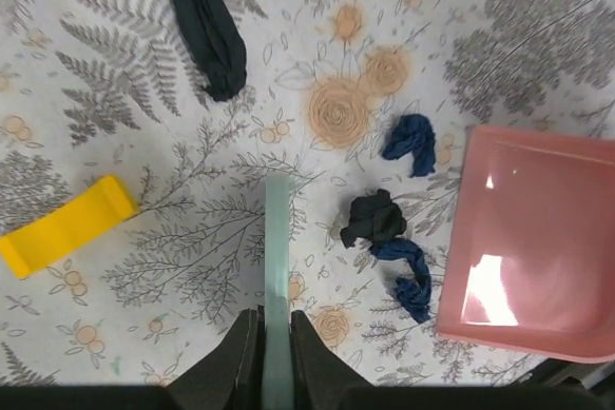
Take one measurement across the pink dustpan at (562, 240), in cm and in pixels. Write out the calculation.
True span ≈ 14.8 cm
Opposite edges: (541, 354), (581, 138)
Span in pixels = √((581 − 541)² + (354 − 138)²) = 220 px
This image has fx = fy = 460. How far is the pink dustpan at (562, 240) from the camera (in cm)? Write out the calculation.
Depth = focal length × true span / span in pixels = 460 × 14.8 / 220 = 30.9 cm
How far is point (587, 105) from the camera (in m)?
0.318
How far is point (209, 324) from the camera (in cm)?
29.6
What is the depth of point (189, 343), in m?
0.295
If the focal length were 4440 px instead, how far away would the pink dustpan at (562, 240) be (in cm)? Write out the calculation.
Depth = focal length × true span / span in pixels = 4440 × 14.8 / 220 = 298.7 cm
